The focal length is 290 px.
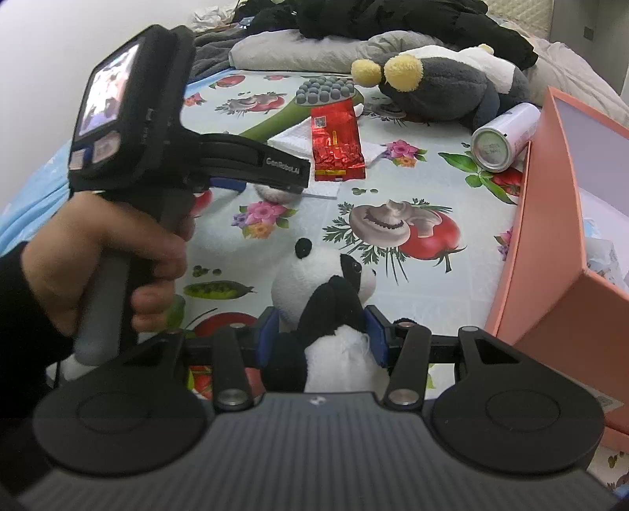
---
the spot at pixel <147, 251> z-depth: 0.138 metres
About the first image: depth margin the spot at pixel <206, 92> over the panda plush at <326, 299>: 0.351 metres
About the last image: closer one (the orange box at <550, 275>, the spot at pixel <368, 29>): the orange box at <550, 275>
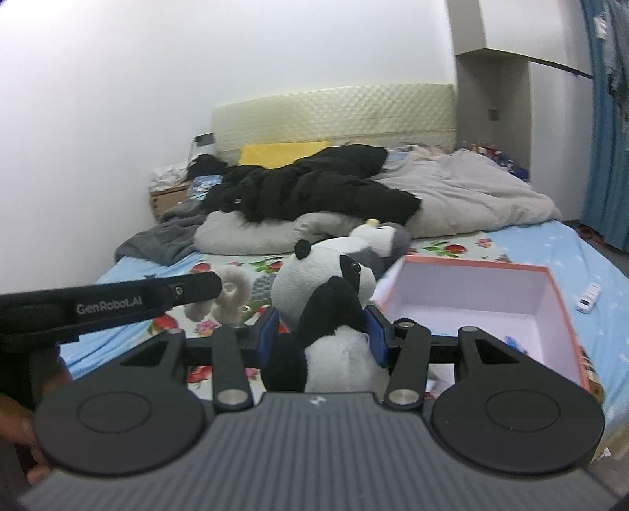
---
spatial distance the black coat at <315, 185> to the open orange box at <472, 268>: 0.544 metres
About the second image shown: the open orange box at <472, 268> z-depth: 0.504 metres
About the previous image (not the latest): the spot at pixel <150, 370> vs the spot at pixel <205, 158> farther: the spot at pixel <205, 158>
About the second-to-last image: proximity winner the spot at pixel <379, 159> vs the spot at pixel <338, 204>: the spot at pixel <338, 204>
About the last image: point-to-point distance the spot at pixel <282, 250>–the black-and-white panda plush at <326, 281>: 0.724 metres
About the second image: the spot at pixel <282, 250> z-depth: 0.867 metres
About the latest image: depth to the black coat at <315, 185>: 0.891 metres
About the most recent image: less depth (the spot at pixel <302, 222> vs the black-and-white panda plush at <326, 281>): the black-and-white panda plush at <326, 281>
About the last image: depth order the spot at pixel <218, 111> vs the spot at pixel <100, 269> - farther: the spot at pixel <218, 111>
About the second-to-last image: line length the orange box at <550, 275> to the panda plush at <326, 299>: 0.109 metres
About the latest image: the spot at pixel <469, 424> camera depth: 0.048 metres
